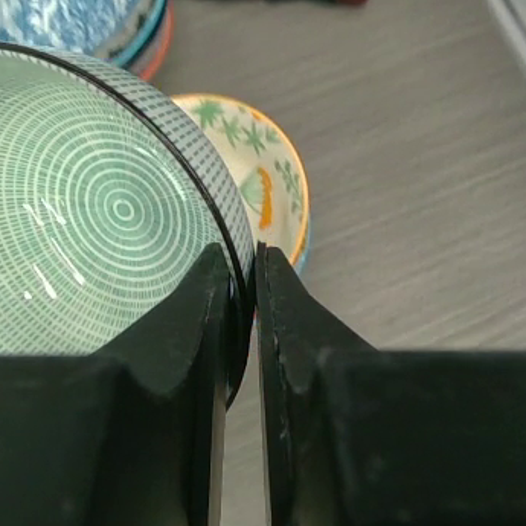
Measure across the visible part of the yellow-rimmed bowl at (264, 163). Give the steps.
Real size: about 8.7 cm
Opposite edges: (218, 95), (307, 251)
Apparent size = sqrt((307 - 218)^2 + (251 - 95)^2) = 180 px
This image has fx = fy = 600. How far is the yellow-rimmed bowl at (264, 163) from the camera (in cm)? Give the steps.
Distance = focal length * real size / apparent size = 600 * 8.7 / 180 = 29.0 cm
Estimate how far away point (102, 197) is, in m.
0.175
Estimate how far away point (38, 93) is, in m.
0.153
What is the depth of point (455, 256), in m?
0.376
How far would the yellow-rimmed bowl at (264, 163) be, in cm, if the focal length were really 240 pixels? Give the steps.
Distance = focal length * real size / apparent size = 240 * 8.7 / 180 = 11.6 cm
